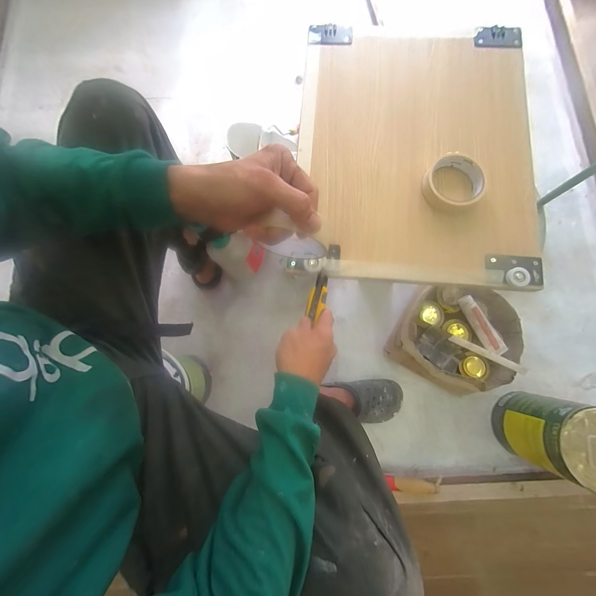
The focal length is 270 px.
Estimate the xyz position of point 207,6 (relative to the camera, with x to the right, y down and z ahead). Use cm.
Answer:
(-32.8, -105.9, 97.6)

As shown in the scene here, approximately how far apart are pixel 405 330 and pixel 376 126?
454 mm

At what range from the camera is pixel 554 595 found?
886mm

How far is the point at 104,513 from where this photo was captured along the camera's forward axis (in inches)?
9.58

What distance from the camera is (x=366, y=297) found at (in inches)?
30.25

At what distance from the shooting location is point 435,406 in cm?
71.9

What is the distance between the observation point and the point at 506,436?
66.1 cm

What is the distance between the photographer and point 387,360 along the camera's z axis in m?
0.740

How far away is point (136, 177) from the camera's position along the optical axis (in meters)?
0.243

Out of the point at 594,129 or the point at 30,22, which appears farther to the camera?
the point at 30,22

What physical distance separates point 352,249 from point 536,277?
0.281 m

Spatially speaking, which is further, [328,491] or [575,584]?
[575,584]

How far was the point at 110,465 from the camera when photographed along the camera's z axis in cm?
25.4

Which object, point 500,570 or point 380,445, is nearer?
point 380,445

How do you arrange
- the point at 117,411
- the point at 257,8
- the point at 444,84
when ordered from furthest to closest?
the point at 257,8 → the point at 444,84 → the point at 117,411

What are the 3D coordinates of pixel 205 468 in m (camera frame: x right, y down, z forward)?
(-0.122, 0.225, 0.354)

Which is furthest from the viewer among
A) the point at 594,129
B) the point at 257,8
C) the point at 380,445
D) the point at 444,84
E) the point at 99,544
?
the point at 257,8

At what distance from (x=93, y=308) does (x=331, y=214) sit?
15.51 inches

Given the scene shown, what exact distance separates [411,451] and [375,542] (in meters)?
0.495

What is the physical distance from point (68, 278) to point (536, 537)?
1586 mm

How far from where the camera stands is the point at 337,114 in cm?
48.5

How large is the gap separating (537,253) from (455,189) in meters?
0.160

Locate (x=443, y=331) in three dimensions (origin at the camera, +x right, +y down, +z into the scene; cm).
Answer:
(35.9, 8.2, 66.4)
